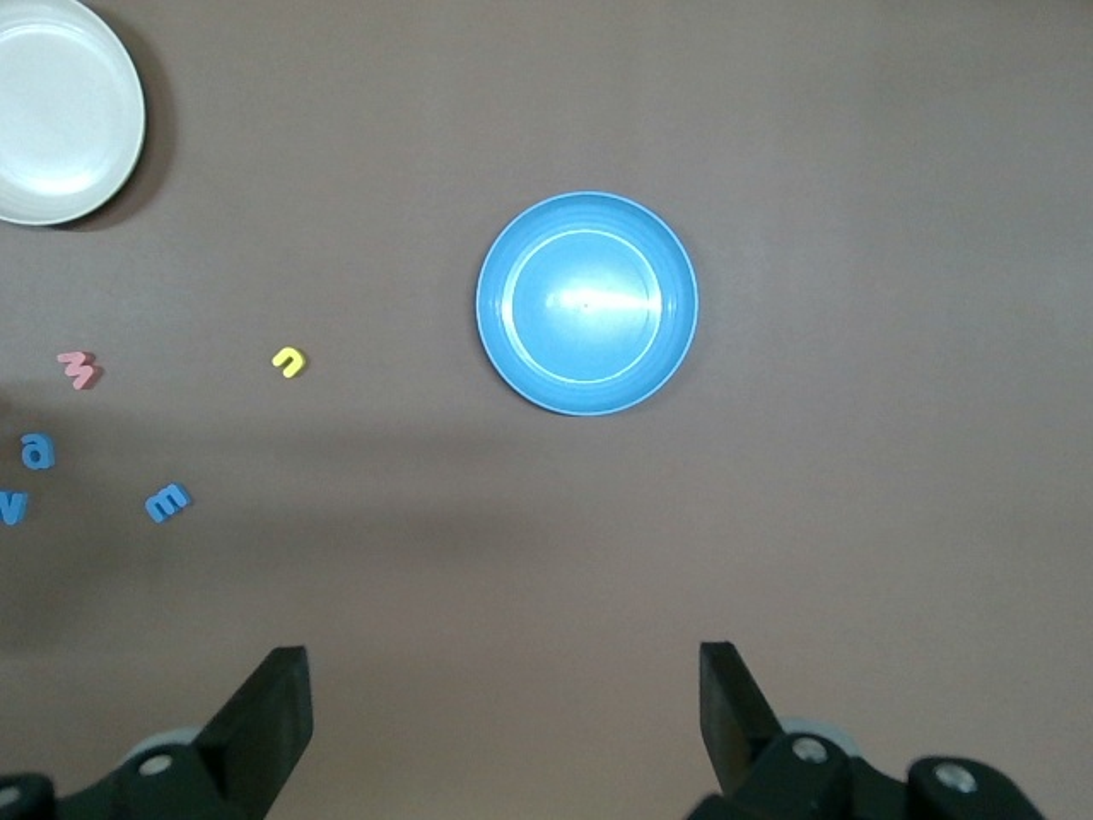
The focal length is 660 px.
<question>From the blue plate seen at (586,282), which vertical direction in the image leads to the blue letter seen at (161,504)? Say up or down.</question>
<answer>down</answer>
<question>Imagine someone sliding the blue letter over to the blue plate seen at (586,282). Right or left, in the image?</question>
<answer>right</answer>
<question>Is the blue plate seen at (586,282) narrow enough to fit between gripper fingers opened all the way to 10 inches?</question>
<answer>Yes</answer>
